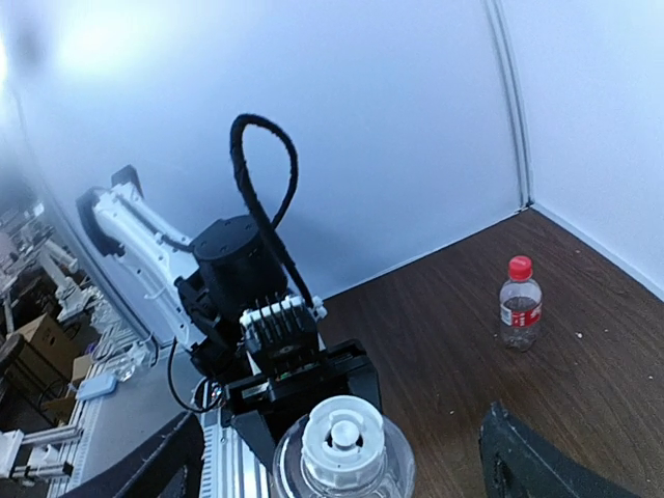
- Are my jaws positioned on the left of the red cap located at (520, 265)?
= Yes
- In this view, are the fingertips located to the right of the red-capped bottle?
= No
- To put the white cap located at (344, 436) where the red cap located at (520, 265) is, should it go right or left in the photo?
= right
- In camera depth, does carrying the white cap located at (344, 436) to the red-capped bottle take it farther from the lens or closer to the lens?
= farther
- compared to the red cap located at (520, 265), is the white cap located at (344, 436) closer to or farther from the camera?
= closer
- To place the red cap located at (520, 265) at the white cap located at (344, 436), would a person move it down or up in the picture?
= down
